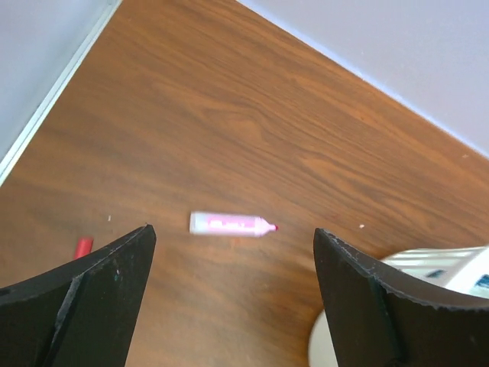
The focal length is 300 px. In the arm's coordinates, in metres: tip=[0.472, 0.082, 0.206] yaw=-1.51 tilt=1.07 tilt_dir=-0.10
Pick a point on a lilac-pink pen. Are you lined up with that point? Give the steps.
Lilac-pink pen: pixel (204, 223)
Spot straight below the gripper: (189, 242)
Gap right in the image ≈ 0.013 m
Gap up in the image ≈ 0.019 m
Image right, in the arm's axes = (cos(yaw), sin(yaw)) = (cos(-1.51), sin(-1.51)) = (0.061, -0.998)
Image up, in the arm's axes = (-sin(yaw), cos(yaw)) = (0.998, 0.061)
Move = gap right * image right + gap up * image up = 0.013 * (0.061, -0.998) + 0.019 * (0.998, 0.061) = (0.020, -0.012) m
Goal = tip + move = (0.472, 0.082) + (0.020, -0.012) = (0.492, 0.070) m
Distance to move = sqrt(0.020^2 + (-0.012)^2) = 0.023 m
Lined up (within 0.02 m)? 0.023 >= 0.02, so no
